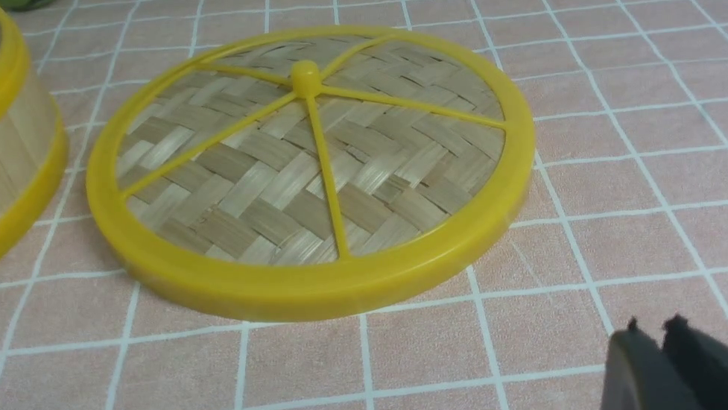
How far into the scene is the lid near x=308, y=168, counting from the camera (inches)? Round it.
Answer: 13 in
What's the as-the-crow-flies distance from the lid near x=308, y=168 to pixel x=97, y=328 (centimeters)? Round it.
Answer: 11 cm
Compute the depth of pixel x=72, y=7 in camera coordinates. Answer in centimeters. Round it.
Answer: 52 cm
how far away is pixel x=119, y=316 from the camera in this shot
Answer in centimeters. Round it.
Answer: 29 cm
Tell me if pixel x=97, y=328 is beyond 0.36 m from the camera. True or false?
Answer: False
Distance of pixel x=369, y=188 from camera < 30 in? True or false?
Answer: True
